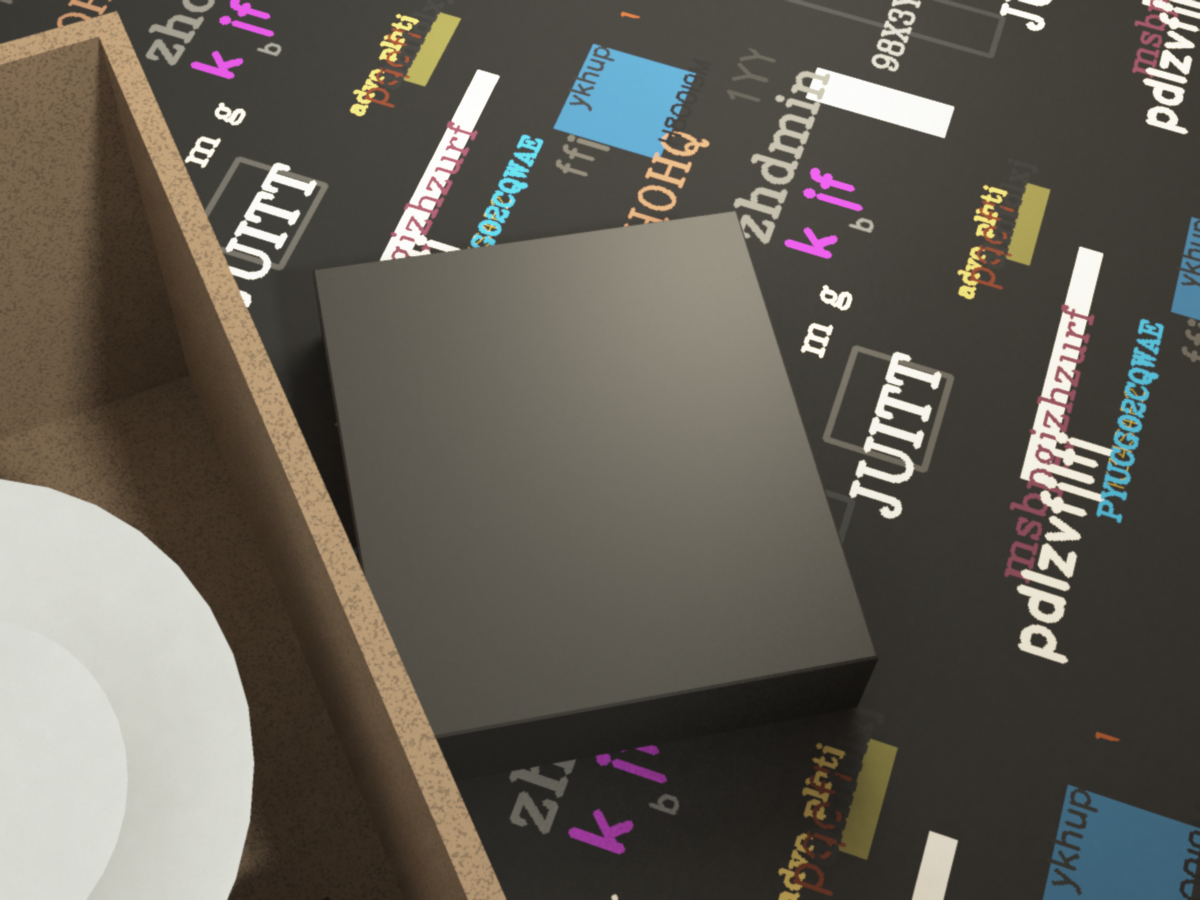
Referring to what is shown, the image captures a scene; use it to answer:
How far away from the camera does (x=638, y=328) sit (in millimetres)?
606

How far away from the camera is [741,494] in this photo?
574mm

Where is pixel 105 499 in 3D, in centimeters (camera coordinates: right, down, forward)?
(-16.5, 1.7, 60.4)

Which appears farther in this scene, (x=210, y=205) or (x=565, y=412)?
(x=210, y=205)

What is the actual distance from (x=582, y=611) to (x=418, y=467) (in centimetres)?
7.2

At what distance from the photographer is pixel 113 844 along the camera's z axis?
46.0 cm

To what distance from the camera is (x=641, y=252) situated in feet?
2.041

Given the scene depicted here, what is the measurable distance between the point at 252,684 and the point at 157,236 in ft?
0.471

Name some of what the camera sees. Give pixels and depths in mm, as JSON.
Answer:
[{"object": "box", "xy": [588, 494], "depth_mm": 572}]

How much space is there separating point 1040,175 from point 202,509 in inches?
13.49

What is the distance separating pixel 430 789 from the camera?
15.08 inches

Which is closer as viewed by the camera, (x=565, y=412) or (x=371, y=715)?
(x=371, y=715)

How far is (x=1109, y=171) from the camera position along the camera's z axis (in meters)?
0.703

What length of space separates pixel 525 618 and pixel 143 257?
0.545 feet

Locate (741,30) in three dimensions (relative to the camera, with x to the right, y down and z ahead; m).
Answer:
(0.057, -0.170, 0.732)

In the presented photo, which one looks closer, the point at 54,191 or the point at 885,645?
the point at 54,191

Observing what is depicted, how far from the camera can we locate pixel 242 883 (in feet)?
1.770

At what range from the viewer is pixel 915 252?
2.224 feet
